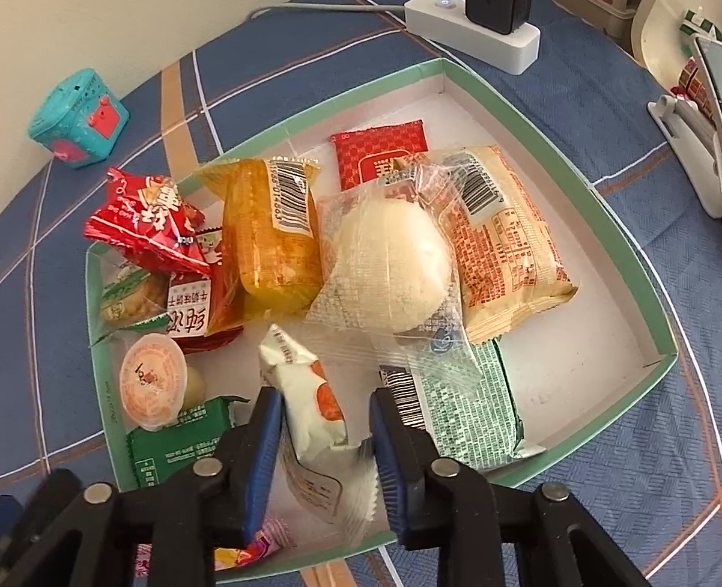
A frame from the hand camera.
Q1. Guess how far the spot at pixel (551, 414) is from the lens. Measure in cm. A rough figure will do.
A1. 16

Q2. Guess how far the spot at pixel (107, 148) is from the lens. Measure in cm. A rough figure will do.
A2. 30

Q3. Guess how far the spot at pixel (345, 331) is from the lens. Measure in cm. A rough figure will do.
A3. 16

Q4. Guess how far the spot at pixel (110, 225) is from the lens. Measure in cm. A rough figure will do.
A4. 15

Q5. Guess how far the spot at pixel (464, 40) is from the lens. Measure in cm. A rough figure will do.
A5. 25

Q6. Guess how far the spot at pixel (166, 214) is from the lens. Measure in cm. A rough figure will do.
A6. 17

